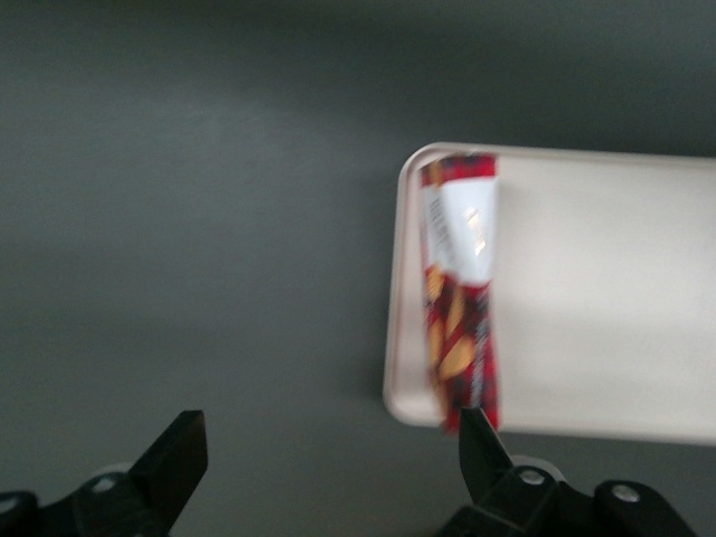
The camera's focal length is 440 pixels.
### Camera-to-point (x=682, y=368) range?
42.0cm

### What's the camera's distance to point (x=396, y=274)?
41.7cm

### Depth ordering question: point (x=220, y=408) in front of point (x=543, y=470) relative to the camera? Write 1 for yes and 0 for no.
0

### Camera-to-point (x=418, y=468) range?
44.3cm

### If you stretched a string from point (x=396, y=274) straight to point (x=543, y=470), how long would it be?
31.6cm

### How far off is point (x=113, y=20) from whoever took this picture?
39.6cm

### Tell me the distance between the camera and point (x=217, y=412).
44.2cm

